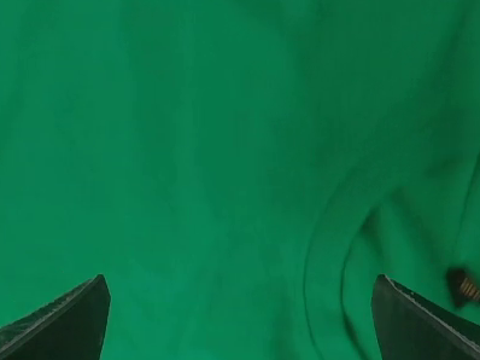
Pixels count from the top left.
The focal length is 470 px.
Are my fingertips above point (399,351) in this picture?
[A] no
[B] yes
B
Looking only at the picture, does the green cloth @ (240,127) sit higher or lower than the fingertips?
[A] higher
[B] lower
A
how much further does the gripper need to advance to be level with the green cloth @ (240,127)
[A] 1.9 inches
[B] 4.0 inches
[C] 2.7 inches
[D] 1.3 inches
B
